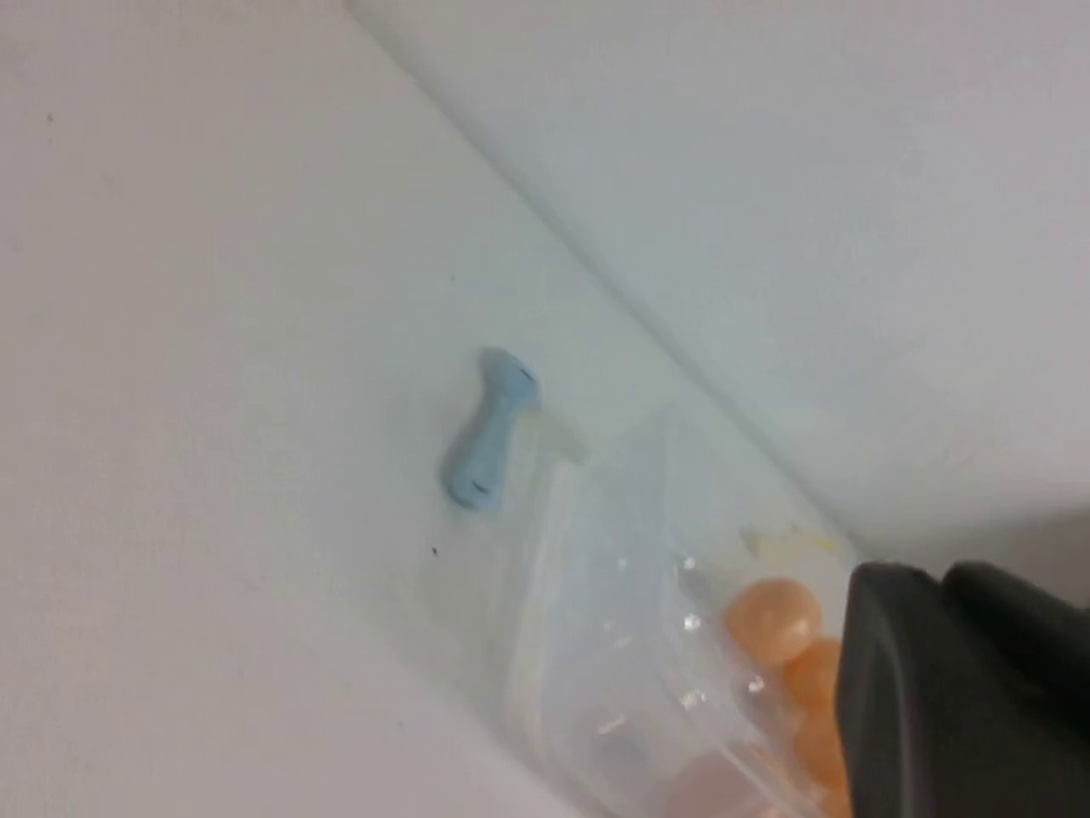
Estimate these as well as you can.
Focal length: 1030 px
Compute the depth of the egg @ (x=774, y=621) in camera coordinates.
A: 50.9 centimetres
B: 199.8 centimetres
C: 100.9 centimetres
A
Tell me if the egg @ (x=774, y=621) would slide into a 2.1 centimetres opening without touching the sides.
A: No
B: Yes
A
